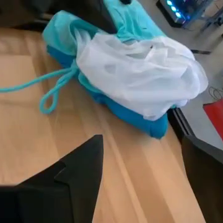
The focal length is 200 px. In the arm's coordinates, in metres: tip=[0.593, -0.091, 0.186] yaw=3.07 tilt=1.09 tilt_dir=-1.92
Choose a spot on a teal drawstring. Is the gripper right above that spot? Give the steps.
Teal drawstring: pixel (11, 89)
Going straight down, the gripper lands at: (58, 211)
Error right in the image ≈ -0.097 m
Error up in the image ≈ 0.142 m
Image right, in the arm's axes = (cos(yaw), sin(yaw)) = (cos(3.07), sin(3.07)) = (-0.997, 0.072)
Image up, in the arm's axes = (-sin(yaw), cos(yaw)) = (-0.072, -0.997)
Move = error right × image right + error up × image up = -0.097 × (-0.997, 0.072) + 0.142 × (-0.072, -0.997) = (0.086, -0.149) m
Goal = tip + move = (0.593, -0.091) + (0.086, -0.149) = (0.679, -0.240) m
Distance to move = √(0.086² + (-0.149)²) = 0.172 m
Lined up (within 0.02 m)? 0.172 ≥ 0.02, so no
